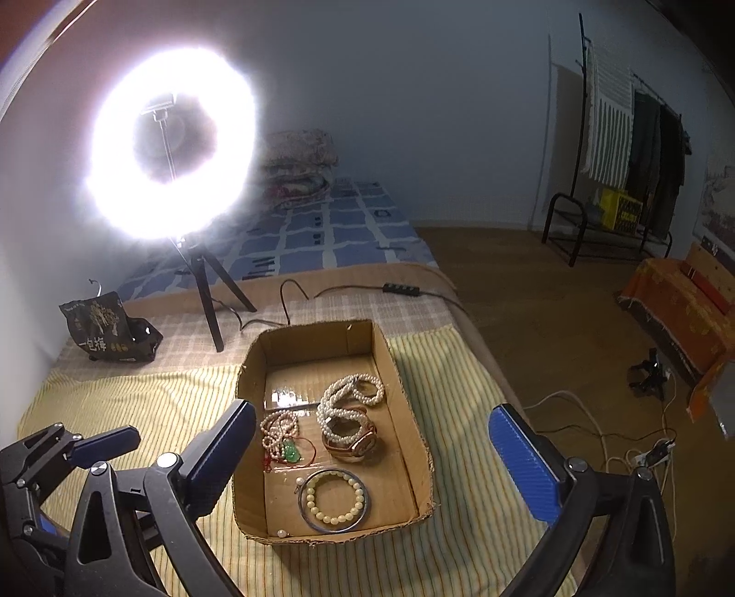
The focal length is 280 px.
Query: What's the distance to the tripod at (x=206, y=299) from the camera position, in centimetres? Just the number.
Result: 40.9
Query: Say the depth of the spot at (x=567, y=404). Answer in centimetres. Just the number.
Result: 67.7
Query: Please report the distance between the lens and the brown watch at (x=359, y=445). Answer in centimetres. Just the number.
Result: 27.2
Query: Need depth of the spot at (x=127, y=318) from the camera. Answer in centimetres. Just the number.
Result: 34.4
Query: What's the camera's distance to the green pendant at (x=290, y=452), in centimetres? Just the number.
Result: 28.2
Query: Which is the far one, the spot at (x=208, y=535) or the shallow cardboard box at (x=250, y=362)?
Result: shallow cardboard box at (x=250, y=362)
